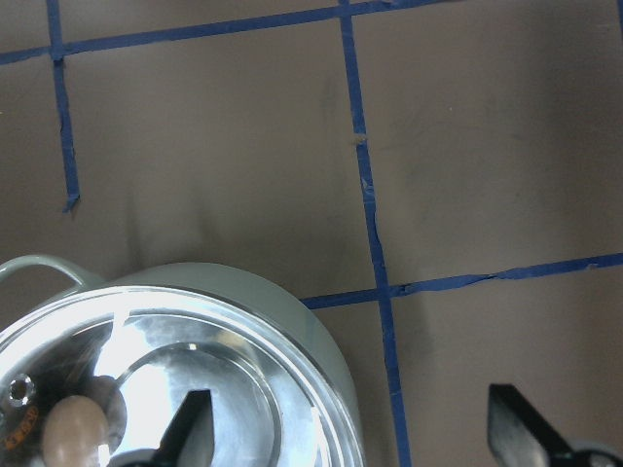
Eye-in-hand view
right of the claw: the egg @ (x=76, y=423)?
no
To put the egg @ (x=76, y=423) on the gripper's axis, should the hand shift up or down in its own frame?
down
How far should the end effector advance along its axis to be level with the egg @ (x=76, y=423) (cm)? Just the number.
13.3
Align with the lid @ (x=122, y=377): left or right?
left
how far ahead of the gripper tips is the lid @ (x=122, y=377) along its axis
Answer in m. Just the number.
0.161
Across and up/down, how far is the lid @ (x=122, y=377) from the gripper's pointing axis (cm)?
15.1 left, 6.5 down
